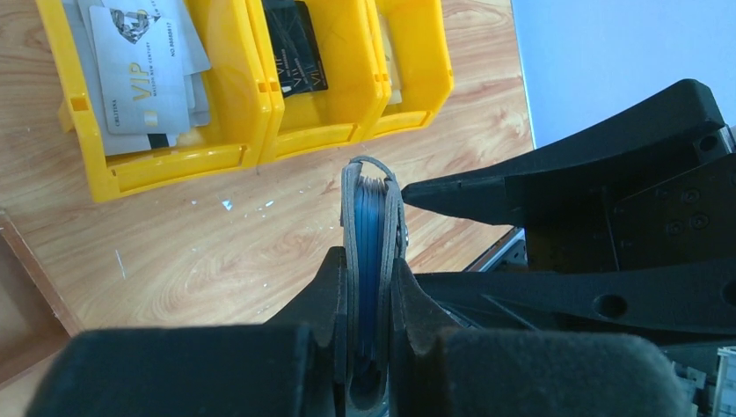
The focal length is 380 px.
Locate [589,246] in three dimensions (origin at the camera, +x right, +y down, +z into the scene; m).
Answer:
(0.099, 0.017, 0.167)

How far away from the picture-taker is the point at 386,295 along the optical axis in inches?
4.13

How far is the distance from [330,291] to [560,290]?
0.085 m

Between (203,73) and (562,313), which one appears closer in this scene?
(562,313)

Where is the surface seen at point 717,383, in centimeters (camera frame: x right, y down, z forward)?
(360.9, 180.0, 378.8)

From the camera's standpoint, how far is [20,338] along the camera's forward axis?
0.246 meters

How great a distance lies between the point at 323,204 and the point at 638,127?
313 mm

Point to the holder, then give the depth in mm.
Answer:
(372,210), 113 mm

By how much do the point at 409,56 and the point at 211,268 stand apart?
1.068 feet

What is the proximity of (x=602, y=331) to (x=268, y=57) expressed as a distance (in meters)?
0.266

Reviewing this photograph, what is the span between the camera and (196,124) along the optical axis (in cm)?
31.7

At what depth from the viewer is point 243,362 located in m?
0.032

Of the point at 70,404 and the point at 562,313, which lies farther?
the point at 562,313

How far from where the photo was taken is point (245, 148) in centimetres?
30.4

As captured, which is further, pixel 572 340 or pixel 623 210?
pixel 623 210

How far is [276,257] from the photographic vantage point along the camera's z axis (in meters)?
0.376

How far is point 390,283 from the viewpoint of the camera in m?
0.108

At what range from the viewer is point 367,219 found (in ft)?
0.372
